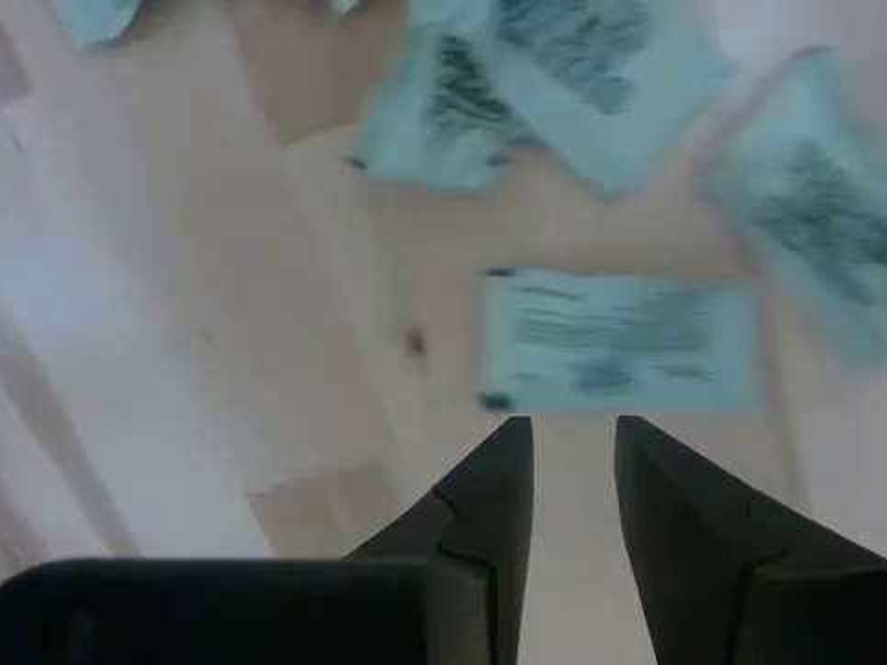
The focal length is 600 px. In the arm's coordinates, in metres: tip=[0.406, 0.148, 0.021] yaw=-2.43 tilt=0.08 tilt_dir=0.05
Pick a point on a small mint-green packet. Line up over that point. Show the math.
Small mint-green packet: pixel (608, 342)
Spot straight below the gripper: (573, 387)
Error right in the image ≈ 0.007 m
Error up in the image ≈ 0.011 m
Image right, in the arm's axes = (cos(yaw), sin(yaw)) = (cos(-2.43), sin(-2.43)) = (-0.757, -0.653)
Image up, in the arm's axes = (-sin(yaw), cos(yaw)) = (0.653, -0.757)
Move = error right × image right + error up × image up = 0.007 × (-0.757, -0.653) + 0.011 × (0.653, -0.757) = (0.002, -0.013) m
Target = tip + move = (0.406, 0.148) + (0.002, -0.013) = (0.408, 0.135) m
Length of the move = √(0.002² + (-0.013)²) = 0.013 m
Lined up already (within 0.02 m)? 0.013 < 0.02, so yes
